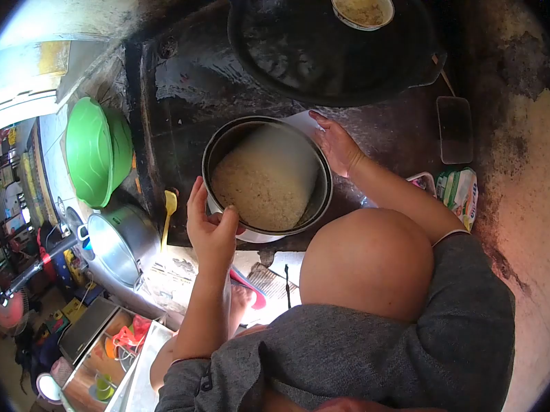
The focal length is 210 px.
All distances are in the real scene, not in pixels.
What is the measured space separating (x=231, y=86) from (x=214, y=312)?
0.552 meters

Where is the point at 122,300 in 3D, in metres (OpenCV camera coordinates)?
(-1.156, 0.713, 1.172)

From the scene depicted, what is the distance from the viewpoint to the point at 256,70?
35.2cm

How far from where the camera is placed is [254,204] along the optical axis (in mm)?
431

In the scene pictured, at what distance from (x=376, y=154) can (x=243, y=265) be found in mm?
510

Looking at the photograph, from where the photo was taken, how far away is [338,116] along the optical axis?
0.483m

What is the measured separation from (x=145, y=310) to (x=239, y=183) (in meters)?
1.263

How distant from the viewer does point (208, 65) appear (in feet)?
1.681

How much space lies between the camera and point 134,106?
0.562 meters

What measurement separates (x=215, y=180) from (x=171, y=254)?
454 mm

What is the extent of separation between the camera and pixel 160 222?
70.7cm

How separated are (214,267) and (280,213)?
213 mm

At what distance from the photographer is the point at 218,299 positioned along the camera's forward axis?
0.269m

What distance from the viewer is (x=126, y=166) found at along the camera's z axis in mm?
578

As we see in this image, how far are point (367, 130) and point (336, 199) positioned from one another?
20.5 centimetres

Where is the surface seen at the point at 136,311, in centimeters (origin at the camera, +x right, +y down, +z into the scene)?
(-100.0, 75.5, 114.5)

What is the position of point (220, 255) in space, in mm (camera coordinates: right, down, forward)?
(-71, 65, 263)

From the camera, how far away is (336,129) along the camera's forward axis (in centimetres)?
32.9
